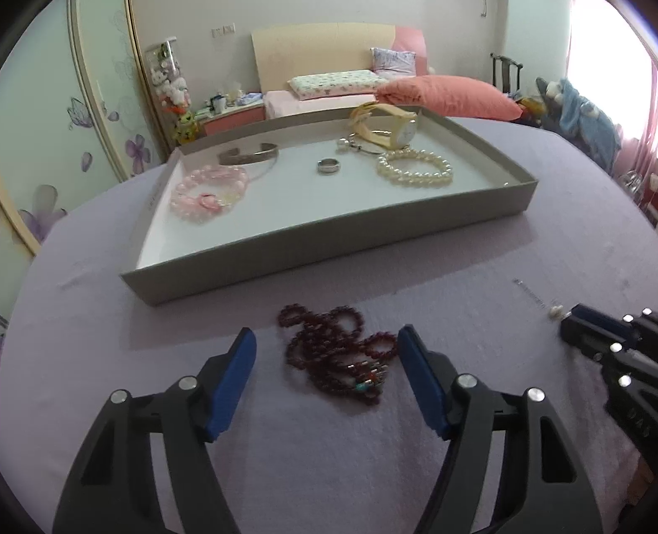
- point-to-point distance the grey shallow box near x=329, y=242–the silver cuff near x=241, y=159 (meters): 0.15
- point-to-point distance point x=162, y=208–point x=412, y=309 (meters): 0.22
- point-to-point distance point x=479, y=217–point x=502, y=445 (meters): 0.16
